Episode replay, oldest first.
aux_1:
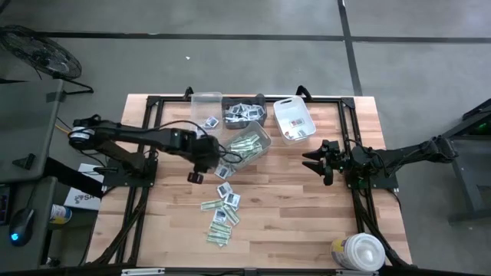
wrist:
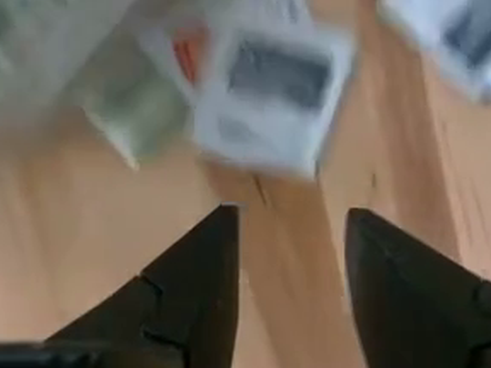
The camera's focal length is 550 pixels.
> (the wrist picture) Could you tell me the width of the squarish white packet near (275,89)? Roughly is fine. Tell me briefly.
The real width of the squarish white packet near (275,89) is roughly 5 cm.
